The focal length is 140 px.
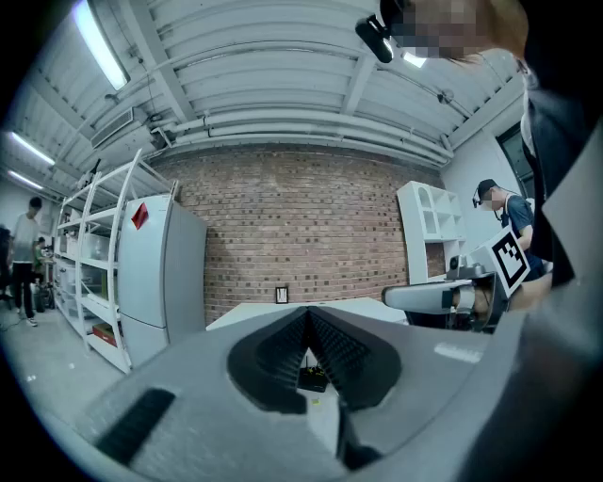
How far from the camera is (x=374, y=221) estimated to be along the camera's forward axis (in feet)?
4.80

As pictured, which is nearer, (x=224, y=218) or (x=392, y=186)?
(x=224, y=218)

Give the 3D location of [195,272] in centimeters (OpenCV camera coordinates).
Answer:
(-90.3, 29.4, 100.5)

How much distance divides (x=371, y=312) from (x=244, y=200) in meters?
1.48

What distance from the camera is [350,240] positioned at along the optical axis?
1394 millimetres

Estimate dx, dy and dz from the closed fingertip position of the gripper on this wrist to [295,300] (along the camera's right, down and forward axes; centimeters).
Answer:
(-8.4, 52.7, 112.5)

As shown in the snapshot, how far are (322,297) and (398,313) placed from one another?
0.67 metres

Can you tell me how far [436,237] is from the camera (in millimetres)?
1160

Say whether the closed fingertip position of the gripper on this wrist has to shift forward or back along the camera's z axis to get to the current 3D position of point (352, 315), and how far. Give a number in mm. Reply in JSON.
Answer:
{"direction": "back", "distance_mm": 18}

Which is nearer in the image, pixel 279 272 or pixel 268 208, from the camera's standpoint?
pixel 279 272

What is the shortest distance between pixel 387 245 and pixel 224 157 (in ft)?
7.00

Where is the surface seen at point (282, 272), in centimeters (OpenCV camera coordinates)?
(-19.7, 32.2, 127.3)

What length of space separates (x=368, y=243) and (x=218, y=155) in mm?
2021

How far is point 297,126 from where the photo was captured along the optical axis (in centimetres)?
130.9

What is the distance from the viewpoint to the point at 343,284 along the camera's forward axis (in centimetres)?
130.3

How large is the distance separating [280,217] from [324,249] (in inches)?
20.65

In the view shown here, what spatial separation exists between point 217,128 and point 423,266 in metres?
2.60

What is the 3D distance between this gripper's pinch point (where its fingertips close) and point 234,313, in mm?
1044

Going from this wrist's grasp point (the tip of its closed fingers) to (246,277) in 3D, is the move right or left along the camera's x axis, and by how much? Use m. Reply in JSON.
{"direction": "left", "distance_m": 0.535}

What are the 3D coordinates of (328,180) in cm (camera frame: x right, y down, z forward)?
(27.3, -63.6, 150.2)

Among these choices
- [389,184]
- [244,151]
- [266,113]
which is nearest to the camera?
[266,113]

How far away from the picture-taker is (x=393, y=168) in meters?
1.66

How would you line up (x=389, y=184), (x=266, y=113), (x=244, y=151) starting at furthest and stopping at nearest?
(x=389, y=184) > (x=244, y=151) > (x=266, y=113)

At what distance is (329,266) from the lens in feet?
4.34

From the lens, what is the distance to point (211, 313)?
1.13 meters

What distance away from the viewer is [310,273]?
1.30 meters

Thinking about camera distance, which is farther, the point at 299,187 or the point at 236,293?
the point at 299,187
